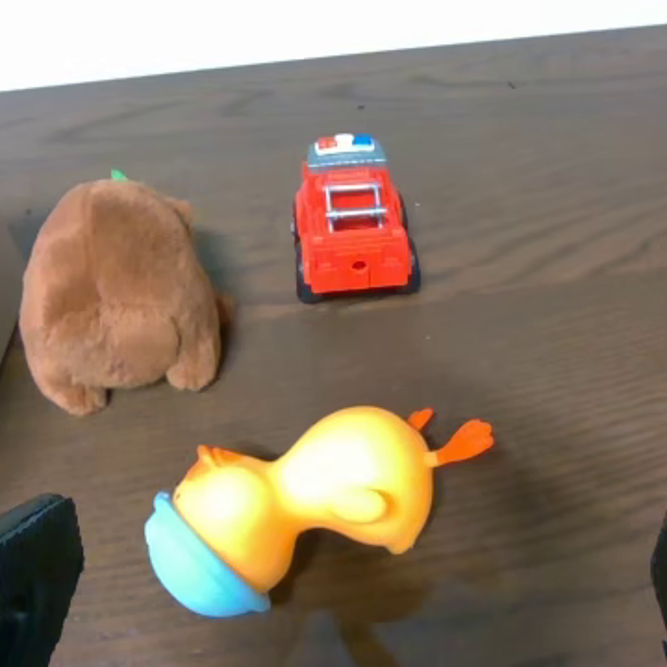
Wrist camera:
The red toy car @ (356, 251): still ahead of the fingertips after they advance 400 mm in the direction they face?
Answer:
Nope.
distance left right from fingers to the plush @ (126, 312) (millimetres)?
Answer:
Left: 97 mm.
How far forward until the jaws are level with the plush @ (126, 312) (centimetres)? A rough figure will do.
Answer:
16 cm.
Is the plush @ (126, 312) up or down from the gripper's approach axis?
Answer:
Down.
